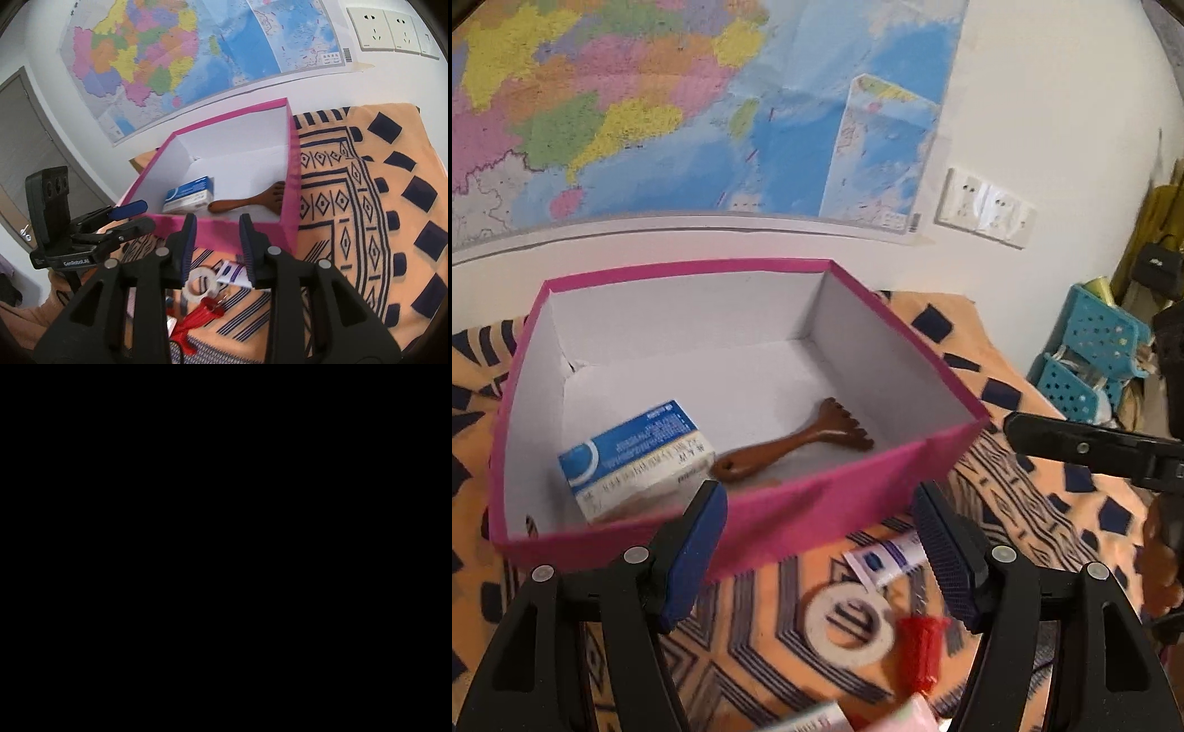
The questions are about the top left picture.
the tube at pixel column 232, row 273 z distance from camera: 0.20 m
the tassel at pixel column 201, row 316 depth value: 0.16 m
the spot at pixel column 173, row 248 depth from viewpoint: 0.08 m
